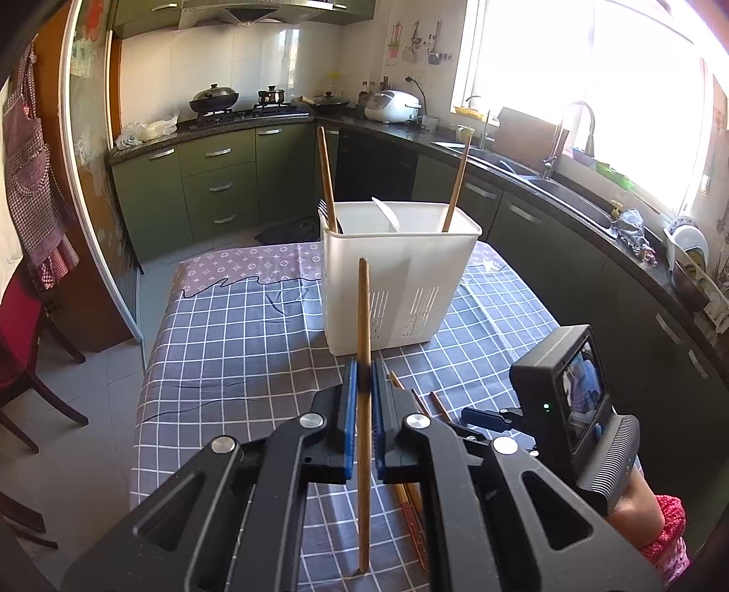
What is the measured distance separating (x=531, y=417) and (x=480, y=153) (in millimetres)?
1336

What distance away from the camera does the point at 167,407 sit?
23.2 centimetres

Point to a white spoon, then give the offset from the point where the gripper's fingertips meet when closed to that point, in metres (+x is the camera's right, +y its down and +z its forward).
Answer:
(387, 212), offset (0.024, -0.115, 0.122)

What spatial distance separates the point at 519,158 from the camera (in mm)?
1087

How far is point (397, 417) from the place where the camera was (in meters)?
0.083

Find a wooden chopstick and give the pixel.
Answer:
(362,318)

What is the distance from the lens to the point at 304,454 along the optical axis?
2.71 inches

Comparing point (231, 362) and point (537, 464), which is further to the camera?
point (231, 362)

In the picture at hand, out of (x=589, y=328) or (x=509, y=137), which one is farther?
(x=509, y=137)

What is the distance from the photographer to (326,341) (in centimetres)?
33.0

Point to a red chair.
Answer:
(23, 346)

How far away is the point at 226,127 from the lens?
1219 mm

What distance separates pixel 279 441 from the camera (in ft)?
0.226

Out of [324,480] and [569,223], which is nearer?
[324,480]

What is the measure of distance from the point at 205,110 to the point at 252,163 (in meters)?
0.498

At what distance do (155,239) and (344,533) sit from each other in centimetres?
179.7

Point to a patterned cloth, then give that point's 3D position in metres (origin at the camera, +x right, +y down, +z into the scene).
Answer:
[254, 263], at (-0.174, -0.056, 0.429)

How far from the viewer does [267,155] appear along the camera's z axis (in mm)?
1490

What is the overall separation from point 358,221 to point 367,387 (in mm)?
183

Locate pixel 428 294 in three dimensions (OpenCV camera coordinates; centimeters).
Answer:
(6.6, -0.4, 27.5)

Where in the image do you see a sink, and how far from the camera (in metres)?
[558, 190], 0.916 metres

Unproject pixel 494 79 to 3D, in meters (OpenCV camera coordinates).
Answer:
(0.749, -1.245, 1.095)

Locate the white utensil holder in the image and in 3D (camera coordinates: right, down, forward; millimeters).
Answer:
(392, 277), at (26, -18, 246)
